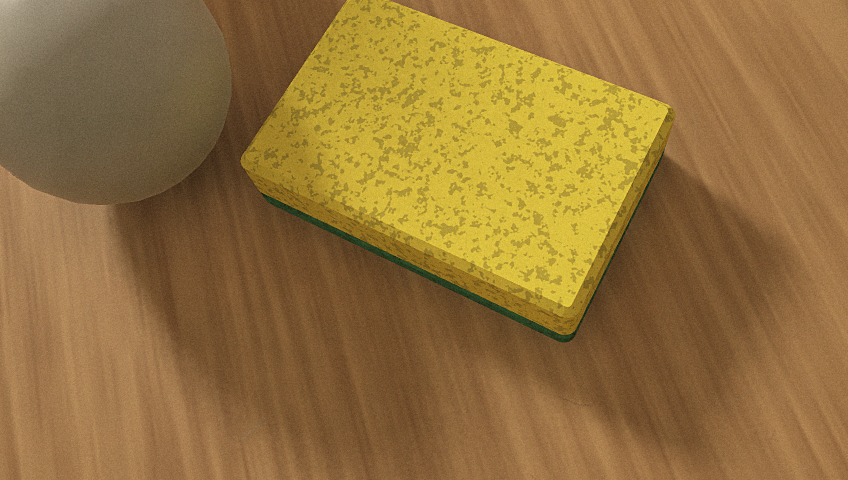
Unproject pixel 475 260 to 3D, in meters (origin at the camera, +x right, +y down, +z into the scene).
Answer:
(0.012, 0.005, 0.192)

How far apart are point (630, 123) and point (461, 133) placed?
0.04 m

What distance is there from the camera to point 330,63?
0.717ft

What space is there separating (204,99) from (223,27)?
2.55 inches

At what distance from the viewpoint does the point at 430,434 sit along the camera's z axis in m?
0.20

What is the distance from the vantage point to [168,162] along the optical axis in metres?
0.20

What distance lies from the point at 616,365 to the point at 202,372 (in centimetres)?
10.6

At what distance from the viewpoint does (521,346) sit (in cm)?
20.7

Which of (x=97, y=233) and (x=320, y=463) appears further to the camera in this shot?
(x=97, y=233)

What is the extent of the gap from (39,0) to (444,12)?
11.5 centimetres

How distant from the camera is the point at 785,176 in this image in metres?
0.22

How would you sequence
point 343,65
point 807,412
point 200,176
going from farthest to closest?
point 200,176
point 343,65
point 807,412

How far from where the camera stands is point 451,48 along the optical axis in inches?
8.50

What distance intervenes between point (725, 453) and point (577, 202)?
0.07 metres

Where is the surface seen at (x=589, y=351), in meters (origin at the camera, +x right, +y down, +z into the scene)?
(0.041, 0.028, 0.205)

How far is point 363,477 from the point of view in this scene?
0.20 meters

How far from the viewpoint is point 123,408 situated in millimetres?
214

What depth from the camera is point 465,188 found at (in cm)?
20.0

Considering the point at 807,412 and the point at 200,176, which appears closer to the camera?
the point at 807,412

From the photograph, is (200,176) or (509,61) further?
(200,176)

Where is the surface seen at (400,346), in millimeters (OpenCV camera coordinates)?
(-6, 27, 211)

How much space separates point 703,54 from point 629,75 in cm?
2.2

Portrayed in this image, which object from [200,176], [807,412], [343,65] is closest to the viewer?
[807,412]
